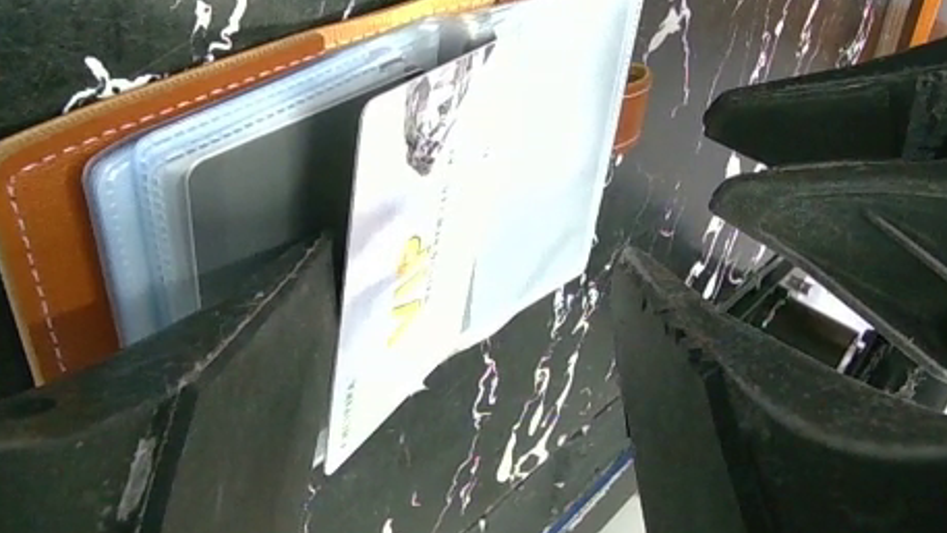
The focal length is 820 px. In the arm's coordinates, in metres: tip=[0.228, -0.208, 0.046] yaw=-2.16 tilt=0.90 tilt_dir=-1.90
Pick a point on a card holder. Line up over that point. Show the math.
Card holder: at (27, 179)
Going straight down, the gripper lands at: (402, 217)
Gap right in the picture ~ -0.056 m
Gap up in the picture ~ 0.041 m
Picture right, in the arm's axes = (cos(yaw), sin(yaw)) = (cos(-2.16), sin(-2.16)) = (-0.556, -0.831)
Picture up, in the arm's axes = (-sin(yaw), cos(yaw)) = (0.831, -0.556)
Move = gap right * picture right + gap up * picture up = -0.056 * (-0.556, -0.831) + 0.041 * (0.831, -0.556) = (0.065, 0.024) m
Target = tip + move = (0.228, -0.208) + (0.065, 0.024) = (0.293, -0.184) m
Length of the move = sqrt(0.065**2 + 0.024**2) = 0.069 m
Already lined up (within 0.02 m)? 0.069 >= 0.02, so no
